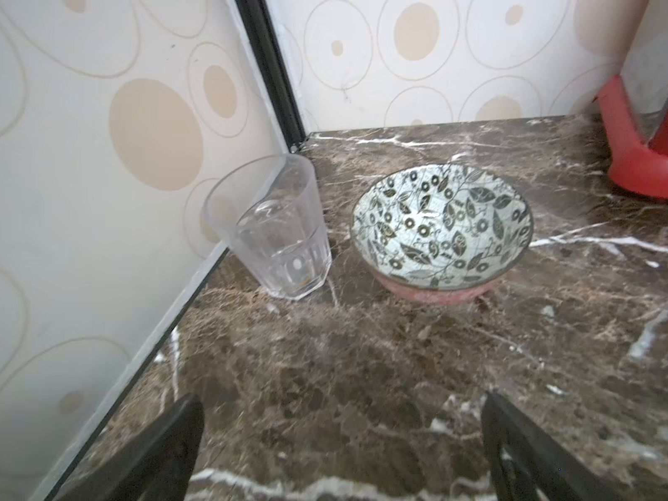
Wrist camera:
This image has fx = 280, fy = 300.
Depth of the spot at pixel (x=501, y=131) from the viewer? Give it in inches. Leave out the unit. 13.3
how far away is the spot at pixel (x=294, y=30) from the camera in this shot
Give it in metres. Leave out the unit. 0.413
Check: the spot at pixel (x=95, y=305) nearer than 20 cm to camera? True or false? False
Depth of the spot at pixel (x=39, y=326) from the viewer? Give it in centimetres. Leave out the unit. 22.7
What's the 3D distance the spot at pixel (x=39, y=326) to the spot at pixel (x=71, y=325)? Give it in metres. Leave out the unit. 0.021
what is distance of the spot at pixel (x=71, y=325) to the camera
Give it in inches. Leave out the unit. 9.7
